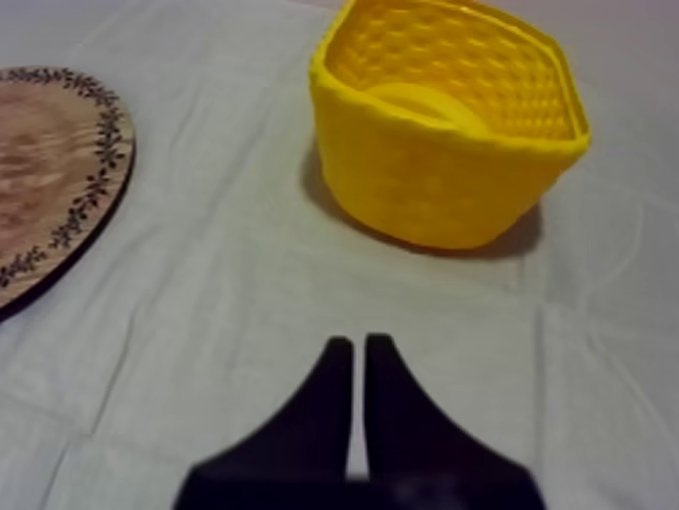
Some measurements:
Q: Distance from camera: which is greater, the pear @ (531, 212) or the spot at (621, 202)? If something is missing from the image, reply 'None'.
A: None
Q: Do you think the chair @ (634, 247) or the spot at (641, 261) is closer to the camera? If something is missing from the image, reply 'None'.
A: None
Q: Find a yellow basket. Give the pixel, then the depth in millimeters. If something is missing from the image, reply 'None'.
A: (450, 204), 314 millimeters
